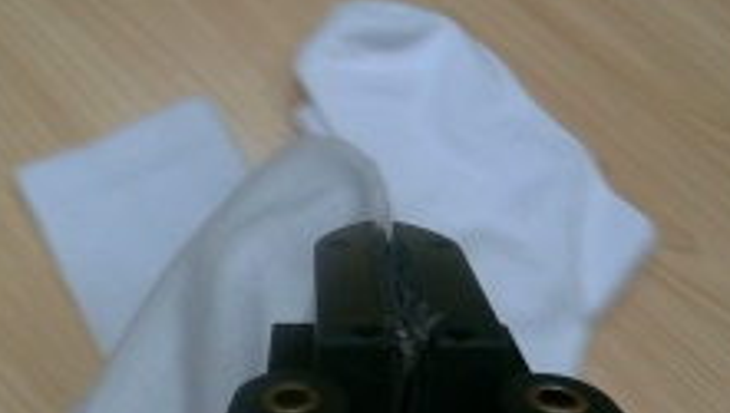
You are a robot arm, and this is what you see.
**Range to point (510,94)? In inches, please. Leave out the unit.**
11.1

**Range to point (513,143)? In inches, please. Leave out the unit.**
10.4

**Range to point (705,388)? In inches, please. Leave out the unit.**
9.5

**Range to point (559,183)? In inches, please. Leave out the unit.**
10.1

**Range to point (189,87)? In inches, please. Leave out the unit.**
10.6

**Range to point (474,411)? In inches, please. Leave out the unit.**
3.1

